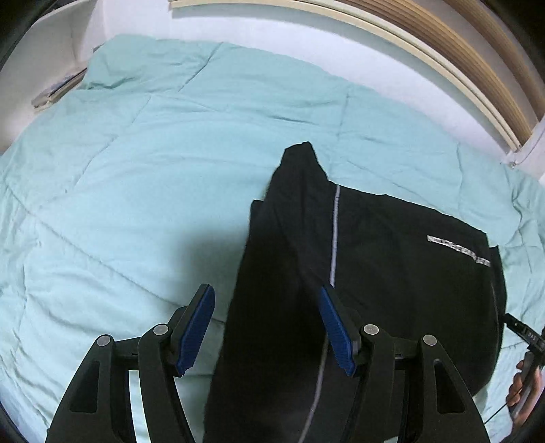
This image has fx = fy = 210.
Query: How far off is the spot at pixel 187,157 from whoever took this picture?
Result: 11.1 in
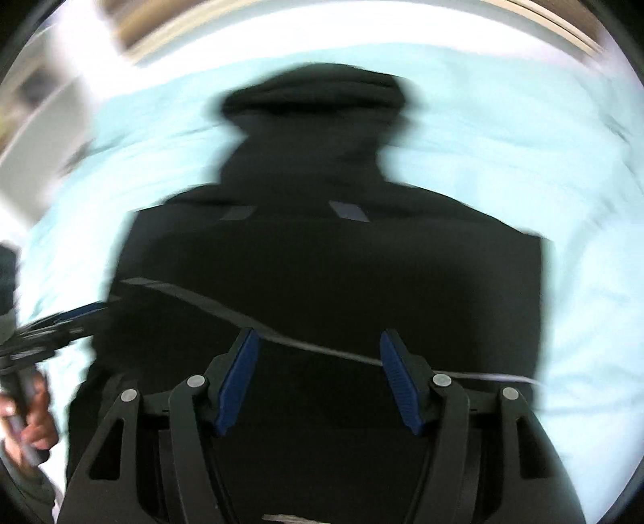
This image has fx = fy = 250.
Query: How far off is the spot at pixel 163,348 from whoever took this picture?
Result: 6.8 in
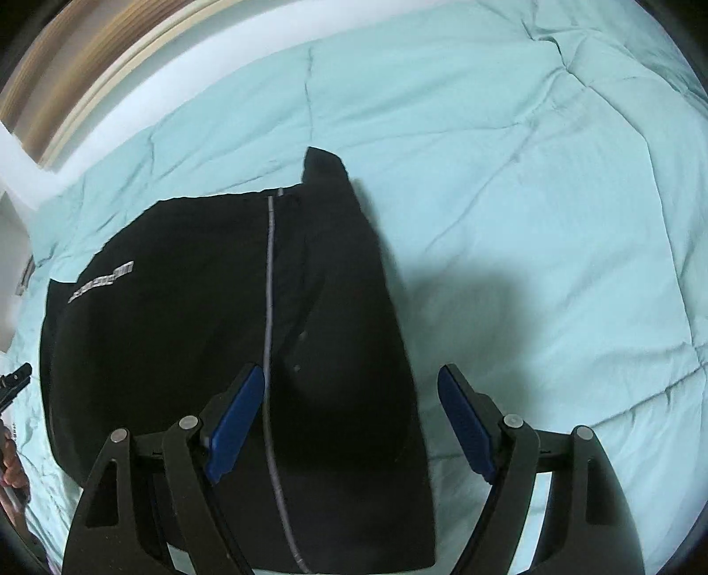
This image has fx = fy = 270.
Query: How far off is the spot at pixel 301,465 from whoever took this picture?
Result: 4.9 in
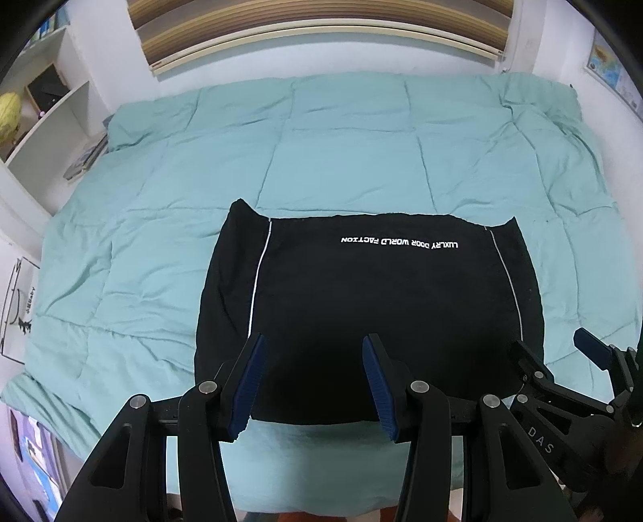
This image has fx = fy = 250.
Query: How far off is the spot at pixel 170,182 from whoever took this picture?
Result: 21.9 in
